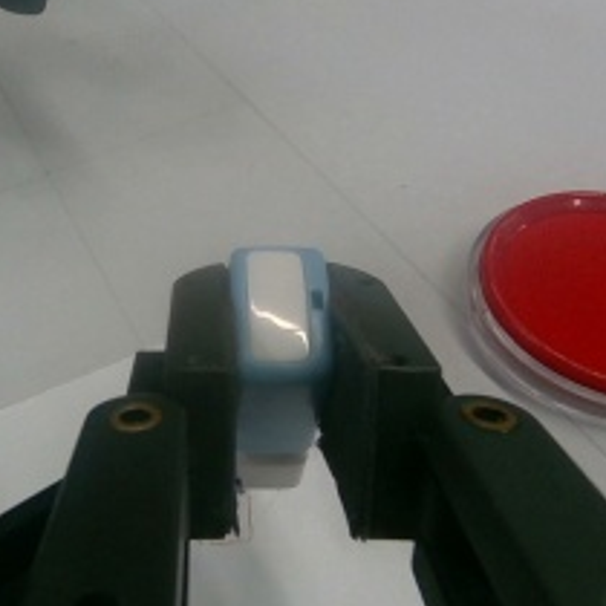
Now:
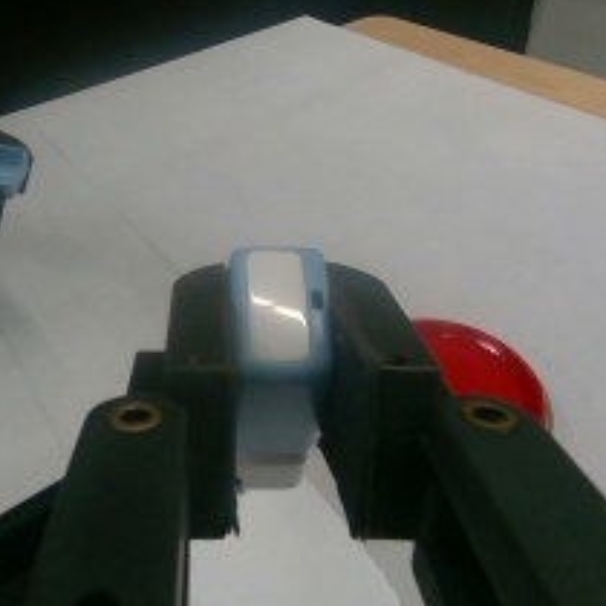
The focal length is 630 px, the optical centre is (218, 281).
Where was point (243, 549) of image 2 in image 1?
hidden
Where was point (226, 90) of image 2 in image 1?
out of view
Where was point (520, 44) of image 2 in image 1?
out of view
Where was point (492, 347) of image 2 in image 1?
out of view
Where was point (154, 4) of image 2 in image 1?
out of view
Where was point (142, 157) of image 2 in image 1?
out of view
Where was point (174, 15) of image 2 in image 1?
out of view
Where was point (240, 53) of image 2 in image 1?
out of view
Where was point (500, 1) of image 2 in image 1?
out of view
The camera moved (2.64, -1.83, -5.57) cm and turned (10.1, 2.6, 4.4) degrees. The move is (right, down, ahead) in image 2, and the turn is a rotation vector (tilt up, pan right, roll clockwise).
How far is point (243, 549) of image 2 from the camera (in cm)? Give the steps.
Same point in image 1: hidden, so can't triangulate
Estimated depth ~ 21.2 cm
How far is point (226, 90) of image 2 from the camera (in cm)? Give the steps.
Same point in image 1: out of view, so can't triangulate
Estimated depth ~ 49.6 cm
